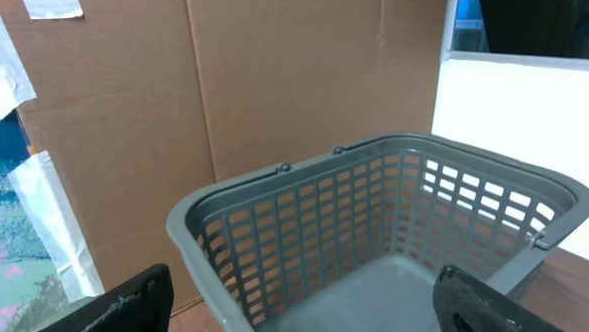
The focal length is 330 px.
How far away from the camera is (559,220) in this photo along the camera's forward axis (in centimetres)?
31.0

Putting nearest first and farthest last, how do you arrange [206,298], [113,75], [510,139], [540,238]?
[206,298] < [540,238] < [113,75] < [510,139]

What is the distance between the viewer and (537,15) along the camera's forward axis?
0.633 meters

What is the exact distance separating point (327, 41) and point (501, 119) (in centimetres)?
45.3

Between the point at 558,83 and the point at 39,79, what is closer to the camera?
the point at 39,79

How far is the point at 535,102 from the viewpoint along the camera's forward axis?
25.95 inches

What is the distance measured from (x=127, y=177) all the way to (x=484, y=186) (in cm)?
49.9

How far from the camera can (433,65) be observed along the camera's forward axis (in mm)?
763

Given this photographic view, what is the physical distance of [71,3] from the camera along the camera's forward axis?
0.351m

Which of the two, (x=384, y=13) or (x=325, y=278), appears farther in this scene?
(x=384, y=13)

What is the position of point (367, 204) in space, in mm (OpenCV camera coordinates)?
(123, 64, 547)

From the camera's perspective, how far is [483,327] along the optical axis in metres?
0.070

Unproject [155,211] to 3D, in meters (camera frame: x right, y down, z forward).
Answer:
(-0.204, 0.066, 0.481)

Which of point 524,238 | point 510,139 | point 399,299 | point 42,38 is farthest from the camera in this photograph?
point 510,139

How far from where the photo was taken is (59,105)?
373 mm

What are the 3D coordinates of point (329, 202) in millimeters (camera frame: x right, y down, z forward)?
(53, 55, 496)

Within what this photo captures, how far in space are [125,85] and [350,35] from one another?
38.3cm

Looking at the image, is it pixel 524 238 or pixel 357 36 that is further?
pixel 357 36

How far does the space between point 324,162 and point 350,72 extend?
231 millimetres

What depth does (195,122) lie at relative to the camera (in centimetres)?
47.4

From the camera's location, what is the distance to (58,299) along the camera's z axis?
449mm

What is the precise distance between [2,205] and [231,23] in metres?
0.360

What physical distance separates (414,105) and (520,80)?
218mm
